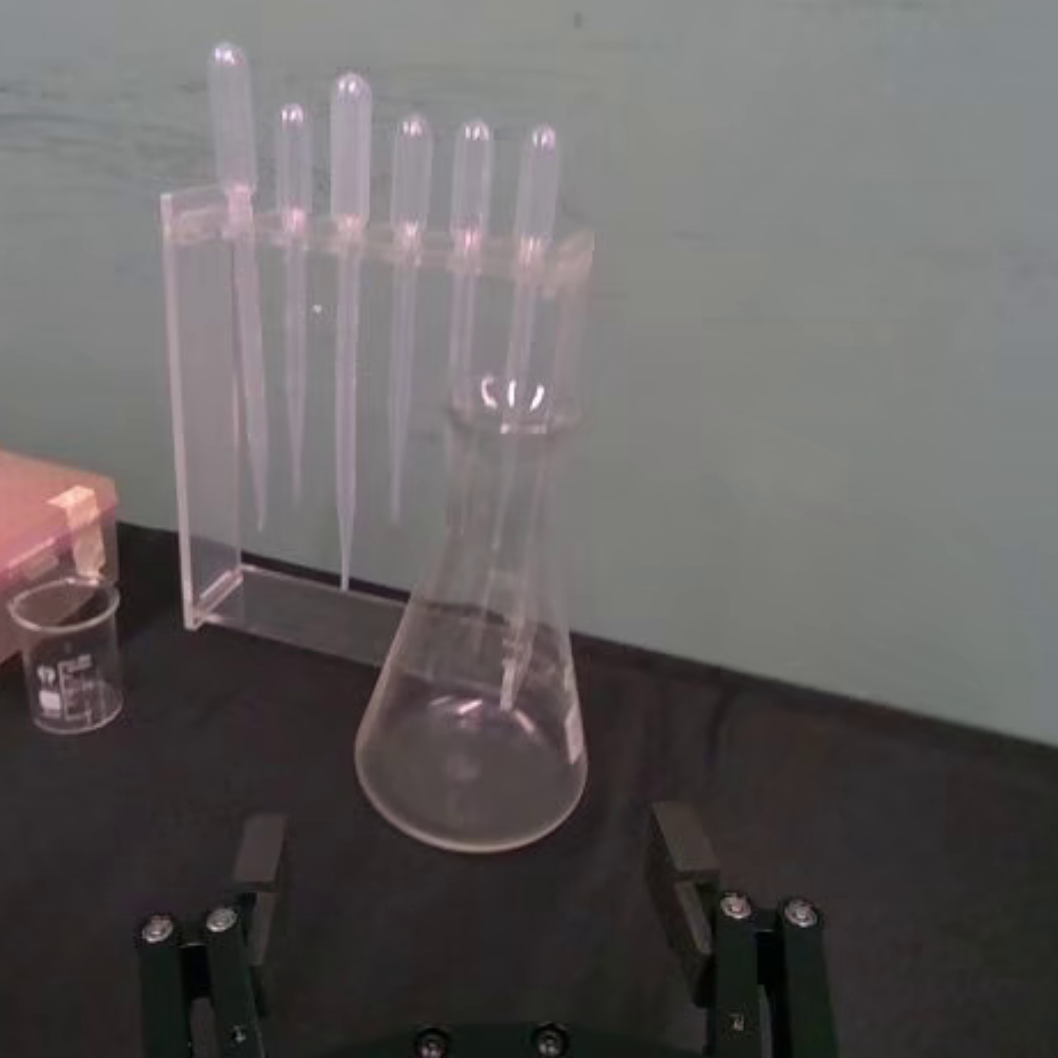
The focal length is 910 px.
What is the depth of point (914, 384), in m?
0.568
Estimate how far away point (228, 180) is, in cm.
34.4
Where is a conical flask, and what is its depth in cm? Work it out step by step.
Pixel: (471, 758)
Endpoints: (471, 389), (471, 850)
Size in pixels = 850 − 389 = 461 px
Real size ≈ 15.6 cm
Depth = focal length × real size / size in pixels = 910 × 15.6 / 461 = 30.8 cm
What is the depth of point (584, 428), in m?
0.659
